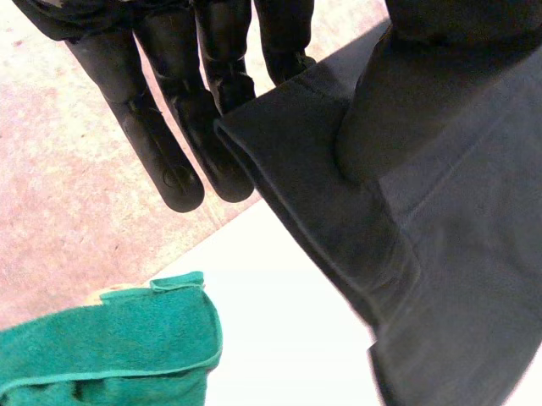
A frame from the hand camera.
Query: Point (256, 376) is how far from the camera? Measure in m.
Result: 0.381 m
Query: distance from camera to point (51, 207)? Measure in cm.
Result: 61.3 cm
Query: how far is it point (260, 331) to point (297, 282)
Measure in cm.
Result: 9.0 cm
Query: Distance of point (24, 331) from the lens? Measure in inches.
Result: 15.3 in
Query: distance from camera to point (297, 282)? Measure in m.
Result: 0.488 m
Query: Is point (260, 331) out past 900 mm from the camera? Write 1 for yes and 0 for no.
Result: 0
